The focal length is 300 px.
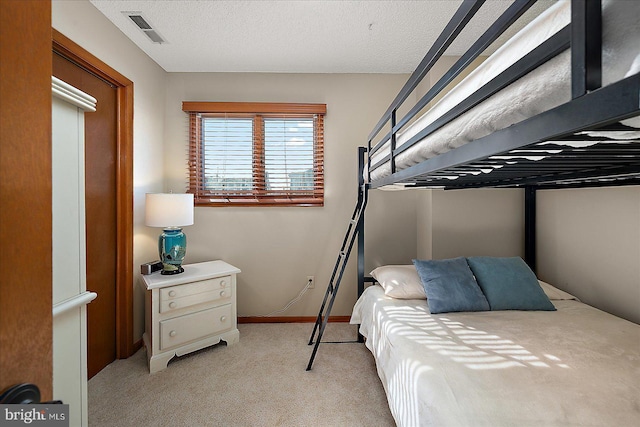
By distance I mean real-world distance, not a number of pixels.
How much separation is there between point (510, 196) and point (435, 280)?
1423 millimetres

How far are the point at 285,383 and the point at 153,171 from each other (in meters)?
2.17

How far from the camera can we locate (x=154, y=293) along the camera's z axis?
2.21 metres

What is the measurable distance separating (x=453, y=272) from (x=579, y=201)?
3.82 feet

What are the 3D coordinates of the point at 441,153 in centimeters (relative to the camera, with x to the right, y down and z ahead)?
(45, -22, 109)

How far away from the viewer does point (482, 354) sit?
1.33 meters

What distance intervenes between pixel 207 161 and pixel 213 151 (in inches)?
4.7

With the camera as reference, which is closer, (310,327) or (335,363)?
(335,363)

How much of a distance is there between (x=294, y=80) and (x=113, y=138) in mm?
1720

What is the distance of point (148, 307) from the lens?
2283 mm

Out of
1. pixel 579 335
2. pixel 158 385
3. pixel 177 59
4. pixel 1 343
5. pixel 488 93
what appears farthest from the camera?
pixel 177 59

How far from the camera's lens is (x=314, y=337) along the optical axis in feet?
8.94

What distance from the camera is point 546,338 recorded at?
149 centimetres

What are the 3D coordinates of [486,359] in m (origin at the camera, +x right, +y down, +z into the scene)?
(0.72, 0.63, 1.29)

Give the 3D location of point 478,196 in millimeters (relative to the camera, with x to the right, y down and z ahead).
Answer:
(1487, -159, 2793)

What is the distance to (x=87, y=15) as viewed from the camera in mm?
1977

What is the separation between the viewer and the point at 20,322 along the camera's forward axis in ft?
1.27

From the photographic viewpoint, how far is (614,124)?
0.53 metres

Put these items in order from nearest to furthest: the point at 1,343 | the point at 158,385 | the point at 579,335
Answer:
the point at 1,343, the point at 579,335, the point at 158,385

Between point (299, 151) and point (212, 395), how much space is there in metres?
2.20

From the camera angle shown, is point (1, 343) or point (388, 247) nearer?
point (1, 343)

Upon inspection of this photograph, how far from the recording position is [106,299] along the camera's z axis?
2287 mm

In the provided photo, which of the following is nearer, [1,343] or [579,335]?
[1,343]
